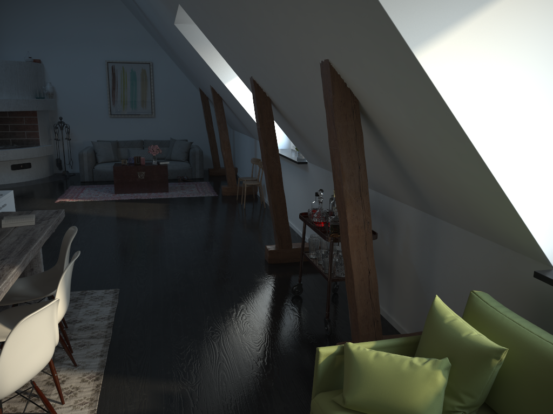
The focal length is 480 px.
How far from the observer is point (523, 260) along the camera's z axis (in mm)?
2282

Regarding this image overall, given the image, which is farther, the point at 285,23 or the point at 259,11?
the point at 259,11

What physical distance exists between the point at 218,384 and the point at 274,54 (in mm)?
2176

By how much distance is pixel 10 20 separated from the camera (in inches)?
381

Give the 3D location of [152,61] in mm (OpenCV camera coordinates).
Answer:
(-2713, -3197, 10482)

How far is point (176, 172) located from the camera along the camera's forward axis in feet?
32.3

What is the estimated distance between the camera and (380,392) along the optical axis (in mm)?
1862

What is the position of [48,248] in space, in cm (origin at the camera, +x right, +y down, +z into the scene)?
(-254, 47, 534)

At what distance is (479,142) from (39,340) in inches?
79.6

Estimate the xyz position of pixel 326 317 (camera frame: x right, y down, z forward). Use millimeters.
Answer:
(363, 797, 3441)

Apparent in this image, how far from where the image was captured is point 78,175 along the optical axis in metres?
10.3

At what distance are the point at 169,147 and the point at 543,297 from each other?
8893 millimetres

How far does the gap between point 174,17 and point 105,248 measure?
2.87 metres

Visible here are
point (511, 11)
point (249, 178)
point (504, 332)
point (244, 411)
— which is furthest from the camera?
point (249, 178)

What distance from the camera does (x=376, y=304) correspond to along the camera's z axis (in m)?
2.88

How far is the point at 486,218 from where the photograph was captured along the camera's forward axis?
233 cm

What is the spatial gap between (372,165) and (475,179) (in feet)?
4.08

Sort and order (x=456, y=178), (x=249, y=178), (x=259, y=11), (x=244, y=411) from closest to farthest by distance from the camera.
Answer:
(x=456, y=178)
(x=244, y=411)
(x=259, y=11)
(x=249, y=178)

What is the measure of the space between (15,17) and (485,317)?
10736 millimetres

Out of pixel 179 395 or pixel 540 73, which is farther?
pixel 179 395

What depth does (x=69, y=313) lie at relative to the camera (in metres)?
3.74

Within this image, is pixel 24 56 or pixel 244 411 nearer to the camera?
pixel 244 411

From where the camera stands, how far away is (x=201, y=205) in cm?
757
